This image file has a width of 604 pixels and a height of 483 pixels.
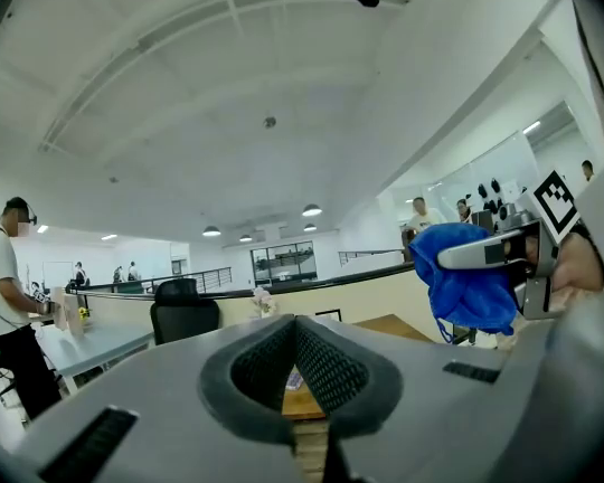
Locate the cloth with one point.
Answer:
(470, 280)

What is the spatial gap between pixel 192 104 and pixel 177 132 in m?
0.686

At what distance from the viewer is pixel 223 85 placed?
1653mm

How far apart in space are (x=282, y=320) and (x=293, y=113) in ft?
10.629

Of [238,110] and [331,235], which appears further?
[331,235]

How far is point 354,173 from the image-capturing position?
3.980m

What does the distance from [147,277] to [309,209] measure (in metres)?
5.335

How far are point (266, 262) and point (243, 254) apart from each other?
104.3 cm

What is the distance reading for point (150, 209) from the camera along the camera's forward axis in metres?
3.261

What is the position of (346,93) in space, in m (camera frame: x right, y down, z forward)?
(0.754, -2.405, 2.154)

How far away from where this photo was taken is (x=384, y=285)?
101.4 cm

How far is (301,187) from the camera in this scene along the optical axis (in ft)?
15.723

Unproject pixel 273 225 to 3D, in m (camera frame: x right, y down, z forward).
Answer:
(-1.095, -0.624, 6.382)

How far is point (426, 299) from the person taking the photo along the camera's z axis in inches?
38.93

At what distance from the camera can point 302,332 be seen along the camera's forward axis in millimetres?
99

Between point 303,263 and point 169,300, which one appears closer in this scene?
point 169,300

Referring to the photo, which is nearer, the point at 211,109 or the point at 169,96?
the point at 169,96

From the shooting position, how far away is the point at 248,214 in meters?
5.669
